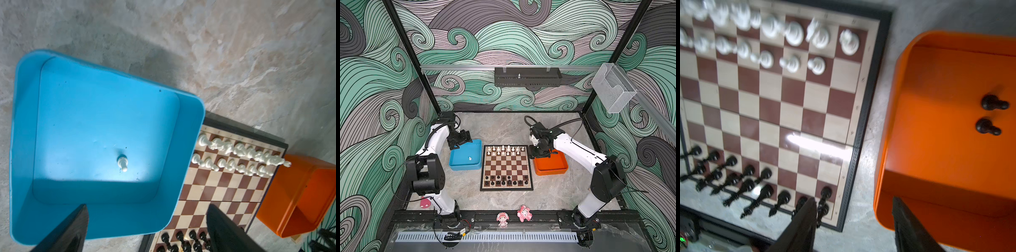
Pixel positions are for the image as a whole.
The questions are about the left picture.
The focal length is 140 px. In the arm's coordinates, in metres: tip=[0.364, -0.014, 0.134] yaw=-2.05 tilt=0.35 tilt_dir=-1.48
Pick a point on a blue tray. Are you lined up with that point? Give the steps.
Blue tray: pixel (14, 130)
Going straight down, the gripper lands at: (120, 143)
Offset right in the picture: about -0.091 m
Offset up in the picture: about 0.043 m
Picture right, in the arm's axes = (cos(yaw), sin(yaw)) = (cos(-2.05), sin(-2.05)) = (-0.461, -0.887)
Picture up, in the arm's axes = (-sin(yaw), cos(yaw)) = (0.887, -0.461)
Move = offset right * picture right + offset up * picture up = -0.091 * (-0.461, -0.887) + 0.043 * (0.887, -0.461) = (0.080, 0.061) m
New position = tip + move = (0.364, -0.014) + (0.080, 0.061) = (0.444, 0.047) m
Length of the move = sqrt(0.080^2 + 0.061^2) = 0.101 m
Lined up (within 0.02 m)? 0.101 >= 0.02, so no
